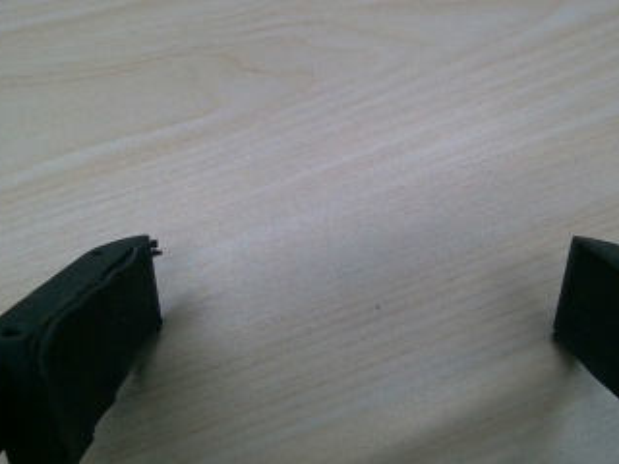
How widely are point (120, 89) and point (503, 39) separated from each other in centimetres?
12.9

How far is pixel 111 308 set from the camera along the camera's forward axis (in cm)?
7.3

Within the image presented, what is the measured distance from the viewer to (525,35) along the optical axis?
14.1cm

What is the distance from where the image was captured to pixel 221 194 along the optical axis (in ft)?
0.387

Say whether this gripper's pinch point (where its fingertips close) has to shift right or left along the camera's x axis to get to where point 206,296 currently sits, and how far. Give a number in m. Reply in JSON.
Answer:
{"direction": "left", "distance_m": 0.038}

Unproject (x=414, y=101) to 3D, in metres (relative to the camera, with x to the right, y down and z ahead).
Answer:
(0.033, -0.041, 0.130)

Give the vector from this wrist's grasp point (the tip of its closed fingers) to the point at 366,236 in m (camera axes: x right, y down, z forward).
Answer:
(0.003, -0.006, -0.002)

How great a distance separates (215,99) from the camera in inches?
5.24

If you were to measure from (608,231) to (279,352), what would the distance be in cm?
9.2

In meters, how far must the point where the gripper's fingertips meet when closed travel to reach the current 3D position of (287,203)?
0.024

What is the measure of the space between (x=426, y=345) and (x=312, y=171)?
5.6 cm

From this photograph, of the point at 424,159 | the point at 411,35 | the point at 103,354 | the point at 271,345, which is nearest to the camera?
the point at 103,354

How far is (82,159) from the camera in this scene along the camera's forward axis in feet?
0.410

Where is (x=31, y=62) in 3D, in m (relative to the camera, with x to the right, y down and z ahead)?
(-0.094, -0.057, 0.143)

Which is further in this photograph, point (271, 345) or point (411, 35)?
point (411, 35)

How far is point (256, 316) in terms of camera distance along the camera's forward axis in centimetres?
10.3

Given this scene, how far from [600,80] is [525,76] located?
24mm

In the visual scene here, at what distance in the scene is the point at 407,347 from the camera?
9.9cm

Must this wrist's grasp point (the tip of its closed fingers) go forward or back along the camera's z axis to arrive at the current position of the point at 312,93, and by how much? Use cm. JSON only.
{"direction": "forward", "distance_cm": 2.0}

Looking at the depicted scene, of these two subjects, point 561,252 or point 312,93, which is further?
point 312,93

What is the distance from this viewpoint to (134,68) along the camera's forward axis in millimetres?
140

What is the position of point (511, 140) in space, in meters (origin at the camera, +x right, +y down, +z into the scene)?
(0.060, -0.027, 0.123)

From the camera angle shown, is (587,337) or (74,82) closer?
(587,337)

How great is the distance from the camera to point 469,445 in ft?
0.293

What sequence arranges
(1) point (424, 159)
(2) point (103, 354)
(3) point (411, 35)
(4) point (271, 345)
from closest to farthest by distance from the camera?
(2) point (103, 354) → (4) point (271, 345) → (1) point (424, 159) → (3) point (411, 35)

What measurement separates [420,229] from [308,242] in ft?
0.099

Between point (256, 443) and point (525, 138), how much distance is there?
111 millimetres
